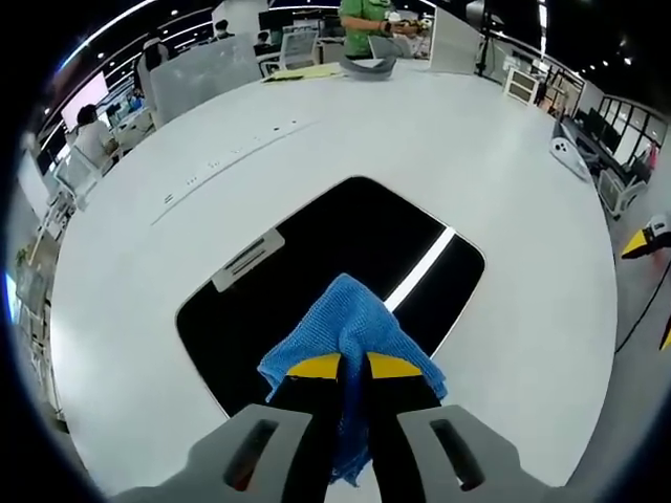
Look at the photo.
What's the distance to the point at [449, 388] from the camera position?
0.123 meters
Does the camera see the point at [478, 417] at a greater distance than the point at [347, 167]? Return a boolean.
false
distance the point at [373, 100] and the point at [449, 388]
0.499 meters
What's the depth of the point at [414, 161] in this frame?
0.252 meters
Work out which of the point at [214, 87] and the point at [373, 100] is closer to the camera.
the point at [373, 100]
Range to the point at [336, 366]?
0.096 meters
